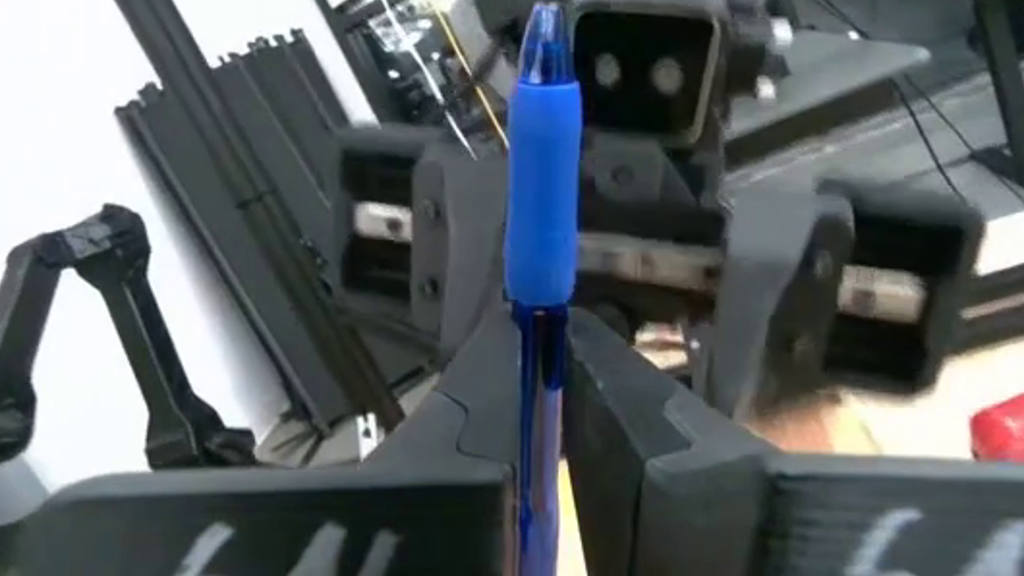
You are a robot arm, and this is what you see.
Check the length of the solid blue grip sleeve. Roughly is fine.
I'd put the solid blue grip sleeve at 32 mm.
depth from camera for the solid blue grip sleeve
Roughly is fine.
Roughly 87 mm.
